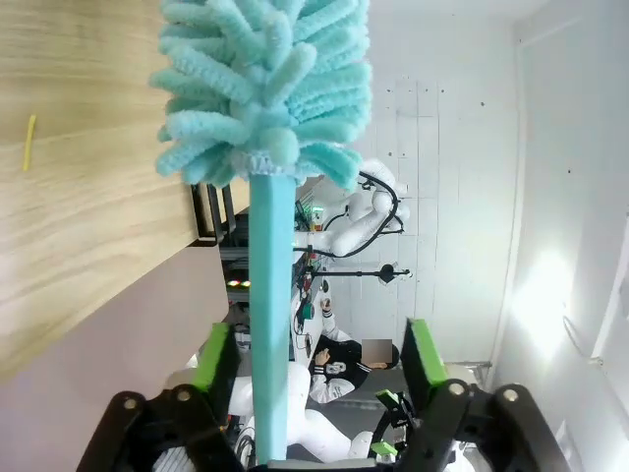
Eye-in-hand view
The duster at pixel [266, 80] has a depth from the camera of 0.1 metres.
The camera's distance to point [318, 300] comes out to 2.6 metres.
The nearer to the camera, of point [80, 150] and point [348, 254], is point [80, 150].
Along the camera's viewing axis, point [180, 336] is 0.8 metres out.
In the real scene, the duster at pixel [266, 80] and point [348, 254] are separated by 1.8 metres, point to point.
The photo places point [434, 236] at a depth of 3.3 metres.
